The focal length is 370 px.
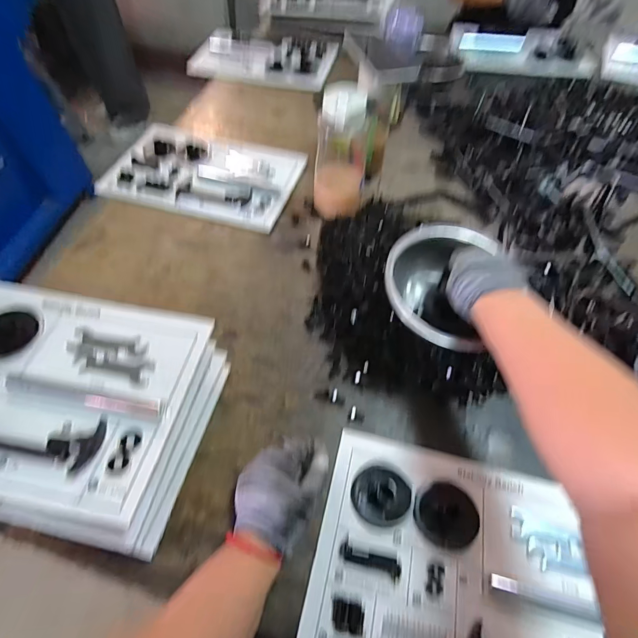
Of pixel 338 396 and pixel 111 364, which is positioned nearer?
pixel 111 364

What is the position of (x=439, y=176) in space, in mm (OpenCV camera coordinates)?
(254, -301, 772)

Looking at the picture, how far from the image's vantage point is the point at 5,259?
4.724 feet

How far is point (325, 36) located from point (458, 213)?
77.5 centimetres

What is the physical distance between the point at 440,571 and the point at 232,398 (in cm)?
31.6

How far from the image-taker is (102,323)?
45.3 centimetres

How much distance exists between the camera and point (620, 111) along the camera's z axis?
0.900m

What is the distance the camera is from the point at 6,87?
1258 mm

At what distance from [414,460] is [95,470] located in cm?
35.3

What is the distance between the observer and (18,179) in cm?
139.6

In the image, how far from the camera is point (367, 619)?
0.373 meters

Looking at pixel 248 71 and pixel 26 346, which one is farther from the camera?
pixel 248 71

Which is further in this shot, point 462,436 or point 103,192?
point 103,192

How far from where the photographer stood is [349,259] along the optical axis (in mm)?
588

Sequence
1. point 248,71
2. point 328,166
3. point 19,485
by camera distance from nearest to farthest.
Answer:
point 19,485
point 328,166
point 248,71

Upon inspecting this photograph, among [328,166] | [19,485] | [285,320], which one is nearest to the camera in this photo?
[19,485]

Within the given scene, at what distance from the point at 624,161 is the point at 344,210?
626mm

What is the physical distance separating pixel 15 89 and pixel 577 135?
1.748 meters

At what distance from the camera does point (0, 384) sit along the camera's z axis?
40.7 centimetres

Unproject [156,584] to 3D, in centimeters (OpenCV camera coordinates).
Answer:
(-17.5, 28.5, 39.5)

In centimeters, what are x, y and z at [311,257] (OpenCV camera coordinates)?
(-1.4, -10.7, 64.0)

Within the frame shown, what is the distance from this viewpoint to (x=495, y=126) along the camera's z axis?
0.796 metres

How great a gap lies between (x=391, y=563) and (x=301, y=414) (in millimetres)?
195
